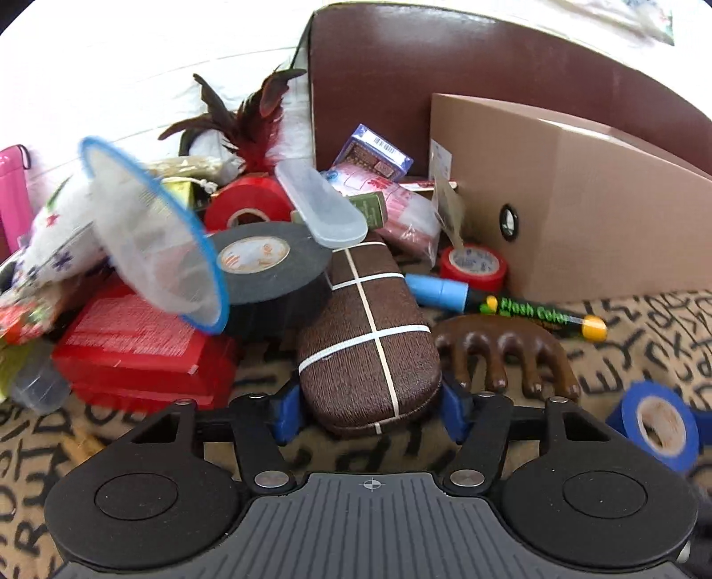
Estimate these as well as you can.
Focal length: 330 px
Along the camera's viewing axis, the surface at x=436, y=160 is 36.0 cm out.
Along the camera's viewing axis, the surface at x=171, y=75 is 29.6 cm out.
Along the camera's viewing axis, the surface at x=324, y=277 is 14.8 cm out.
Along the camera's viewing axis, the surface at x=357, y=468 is 12.7 cm out.
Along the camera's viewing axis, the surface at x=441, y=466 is 12.7 cm out.
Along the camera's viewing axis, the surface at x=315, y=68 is 31.9 cm out.
